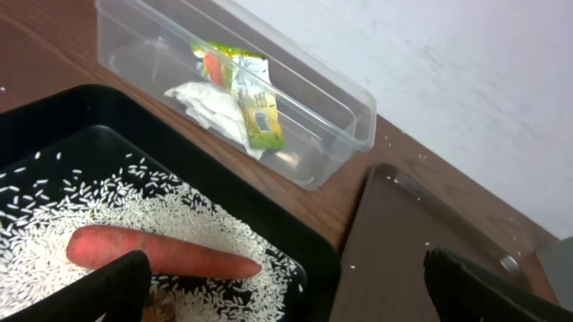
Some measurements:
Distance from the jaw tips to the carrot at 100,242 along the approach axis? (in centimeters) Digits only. 7.2
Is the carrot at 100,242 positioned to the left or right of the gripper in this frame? left
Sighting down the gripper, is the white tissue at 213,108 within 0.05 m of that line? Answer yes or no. no
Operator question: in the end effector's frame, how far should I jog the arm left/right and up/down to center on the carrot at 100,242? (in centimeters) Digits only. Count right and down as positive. [-12.0, 5.6]
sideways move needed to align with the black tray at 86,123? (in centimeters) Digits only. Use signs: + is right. -18.3
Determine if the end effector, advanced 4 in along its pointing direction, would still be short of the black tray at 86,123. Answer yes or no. yes
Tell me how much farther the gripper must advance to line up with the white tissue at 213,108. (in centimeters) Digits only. 23.5
